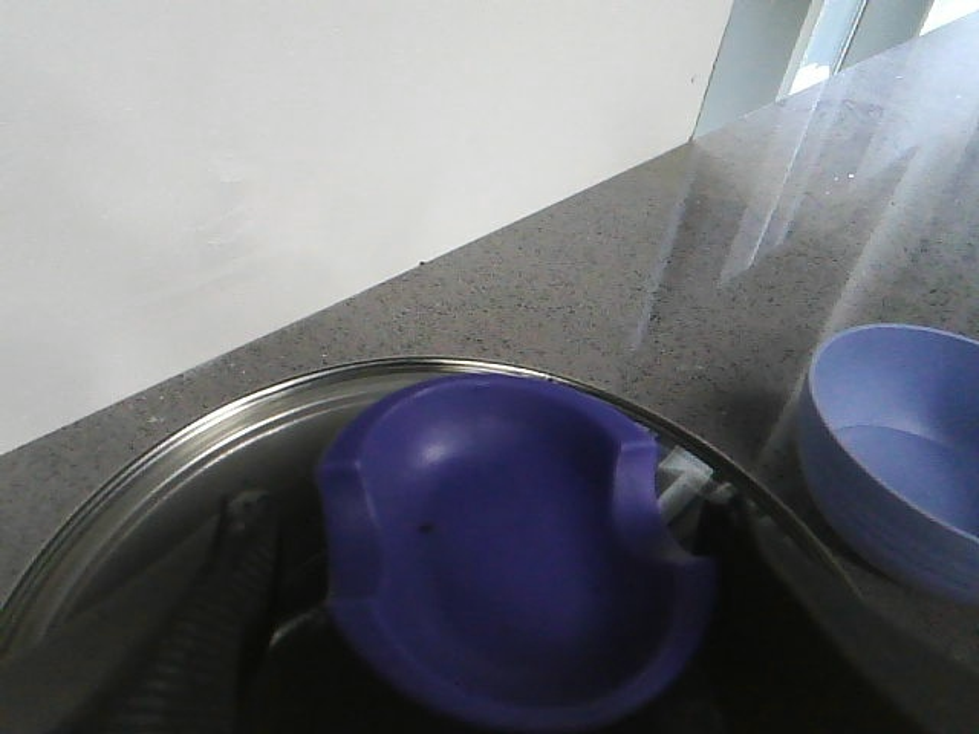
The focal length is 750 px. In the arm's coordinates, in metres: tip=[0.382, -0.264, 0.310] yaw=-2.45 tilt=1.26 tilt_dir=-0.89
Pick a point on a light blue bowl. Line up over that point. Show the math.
Light blue bowl: pixel (889, 404)
Going straight down, the gripper lands at: (487, 550)
Gap right in the image ~ 0.222 m
Gap up in the image ~ 0.216 m
Image right, in the arm's axes = (cos(yaw), sin(yaw)) = (cos(-2.45), sin(-2.45)) = (-0.770, -0.638)
Image up, in the arm's axes = (-sin(yaw), cos(yaw)) = (0.638, -0.770)
Move = gap right * image right + gap up * image up = 0.222 * (-0.770, -0.638) + 0.216 * (0.638, -0.770) = (-0.033, -0.308) m
New position = tip + move = (0.382, -0.264) + (-0.033, -0.308) = (0.349, -0.572) m
Distance to move = sqrt((-0.033)**2 + (-0.308)**2) = 0.310 m
Lined up to begin with (within 0.02 m)? 0.310 >= 0.02, so no
